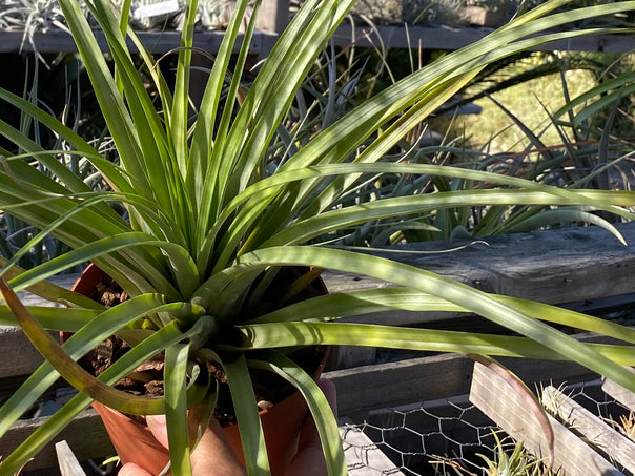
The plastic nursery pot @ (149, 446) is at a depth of 641 mm.
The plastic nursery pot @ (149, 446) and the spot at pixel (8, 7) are 1573 mm apart.
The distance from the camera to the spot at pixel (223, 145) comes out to 709 mm.
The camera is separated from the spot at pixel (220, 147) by 714 mm.
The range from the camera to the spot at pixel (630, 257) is 1152 mm.
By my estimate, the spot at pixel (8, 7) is 2167 mm from the camera.
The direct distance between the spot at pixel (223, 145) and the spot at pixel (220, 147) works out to 6 mm.
